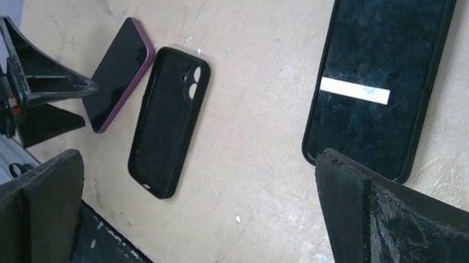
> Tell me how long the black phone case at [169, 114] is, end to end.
About 153 mm
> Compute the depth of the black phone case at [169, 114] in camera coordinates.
About 412 mm
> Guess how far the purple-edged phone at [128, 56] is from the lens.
About 463 mm
